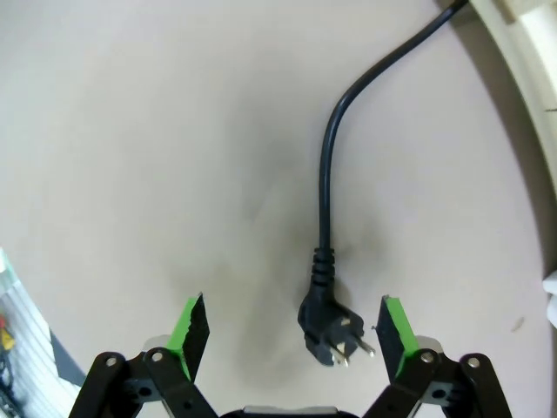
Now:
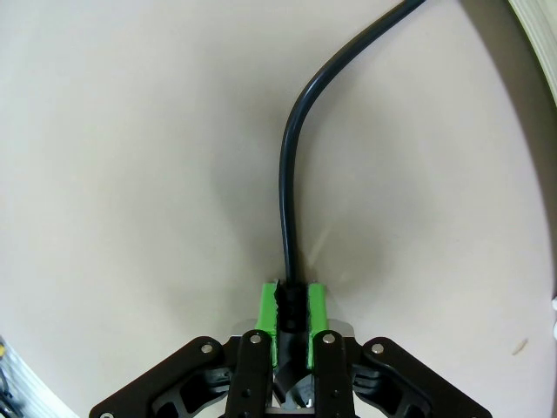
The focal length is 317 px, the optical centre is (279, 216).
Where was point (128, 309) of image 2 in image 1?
[182, 276]
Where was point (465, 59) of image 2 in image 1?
[459, 79]
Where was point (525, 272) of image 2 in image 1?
[515, 251]
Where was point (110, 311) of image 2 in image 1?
[163, 278]
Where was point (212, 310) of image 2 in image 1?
[260, 274]
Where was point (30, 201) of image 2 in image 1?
[97, 176]
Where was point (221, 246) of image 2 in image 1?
[274, 217]
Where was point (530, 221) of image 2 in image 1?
[516, 207]
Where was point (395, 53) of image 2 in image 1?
[408, 75]
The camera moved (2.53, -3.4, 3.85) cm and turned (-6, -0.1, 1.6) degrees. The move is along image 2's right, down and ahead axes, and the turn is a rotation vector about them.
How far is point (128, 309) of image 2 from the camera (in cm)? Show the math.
In image 1: (182, 276)
Lens distortion: too large to triangulate
Estimated depth ≈ 16.5 cm
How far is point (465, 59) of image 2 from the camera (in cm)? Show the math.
In image 1: (459, 79)
Lens distortion: too large to triangulate
Estimated depth ≈ 12.1 cm
